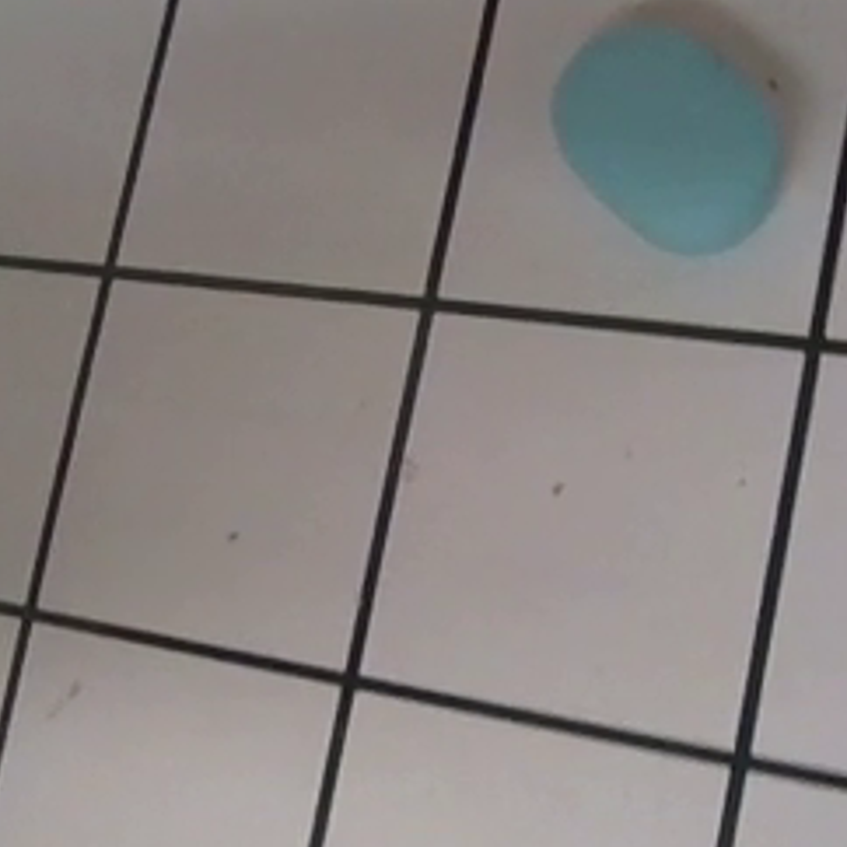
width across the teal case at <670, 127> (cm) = 6
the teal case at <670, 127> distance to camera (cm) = 32
